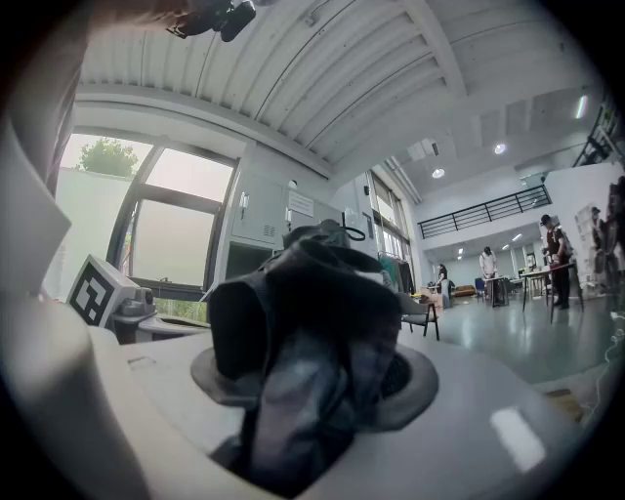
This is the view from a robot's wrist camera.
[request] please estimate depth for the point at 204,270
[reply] ~112.9 centimetres
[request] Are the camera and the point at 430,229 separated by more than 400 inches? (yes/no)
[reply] no
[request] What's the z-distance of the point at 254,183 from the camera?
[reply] ~83.3 centimetres
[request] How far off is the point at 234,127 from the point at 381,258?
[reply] ~270.1 centimetres
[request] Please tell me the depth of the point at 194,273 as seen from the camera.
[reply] ~108.5 centimetres
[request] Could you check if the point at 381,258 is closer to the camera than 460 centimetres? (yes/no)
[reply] yes
